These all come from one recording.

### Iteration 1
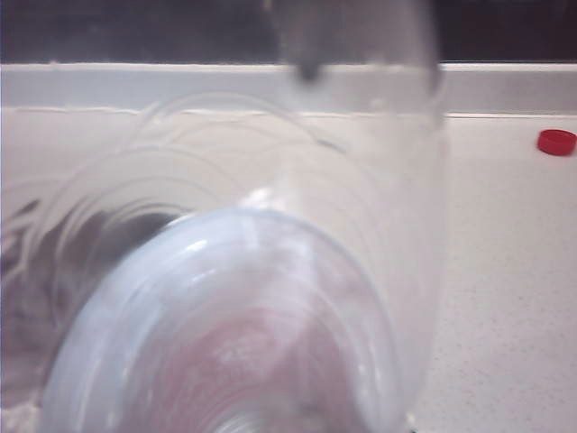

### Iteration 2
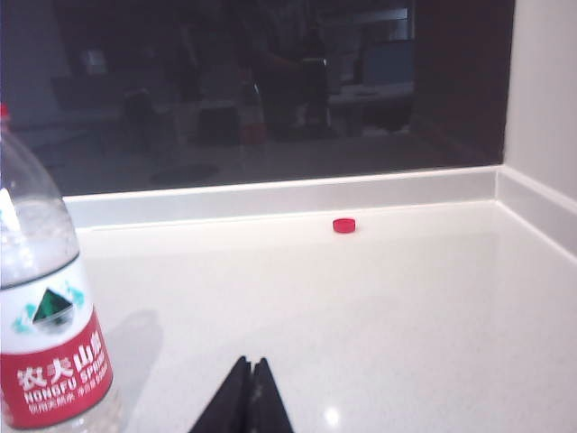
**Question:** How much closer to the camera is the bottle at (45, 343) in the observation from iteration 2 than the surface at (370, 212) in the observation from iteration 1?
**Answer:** 0.118 metres

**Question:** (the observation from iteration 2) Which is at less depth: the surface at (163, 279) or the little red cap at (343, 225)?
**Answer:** The surface at (163, 279)

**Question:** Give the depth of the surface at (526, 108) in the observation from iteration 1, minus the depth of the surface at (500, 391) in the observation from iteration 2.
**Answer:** 0.184 metres

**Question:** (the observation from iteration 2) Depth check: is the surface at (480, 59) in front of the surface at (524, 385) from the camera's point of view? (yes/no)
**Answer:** No

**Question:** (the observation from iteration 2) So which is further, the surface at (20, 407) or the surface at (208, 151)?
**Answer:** The surface at (208, 151)

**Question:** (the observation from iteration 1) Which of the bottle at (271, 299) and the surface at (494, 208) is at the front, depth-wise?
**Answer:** The bottle at (271, 299)

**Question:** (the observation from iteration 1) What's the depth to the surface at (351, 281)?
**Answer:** 0.272 metres

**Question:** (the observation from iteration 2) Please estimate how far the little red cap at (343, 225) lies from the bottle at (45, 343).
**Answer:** 0.428 metres

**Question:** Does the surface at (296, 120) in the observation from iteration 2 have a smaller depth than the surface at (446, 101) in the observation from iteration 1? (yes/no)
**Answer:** No

